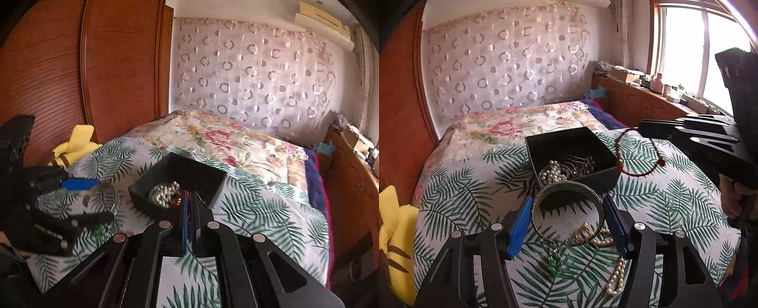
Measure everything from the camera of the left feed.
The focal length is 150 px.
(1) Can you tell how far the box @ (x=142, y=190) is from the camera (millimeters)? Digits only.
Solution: 256
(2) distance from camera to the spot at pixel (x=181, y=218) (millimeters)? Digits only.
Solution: 87
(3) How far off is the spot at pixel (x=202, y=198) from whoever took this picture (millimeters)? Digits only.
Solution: 271
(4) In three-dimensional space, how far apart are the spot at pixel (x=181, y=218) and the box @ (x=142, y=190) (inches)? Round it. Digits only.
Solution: 7
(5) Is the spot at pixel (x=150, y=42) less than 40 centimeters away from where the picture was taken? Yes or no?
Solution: no
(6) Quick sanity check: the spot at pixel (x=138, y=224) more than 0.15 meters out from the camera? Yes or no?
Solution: yes
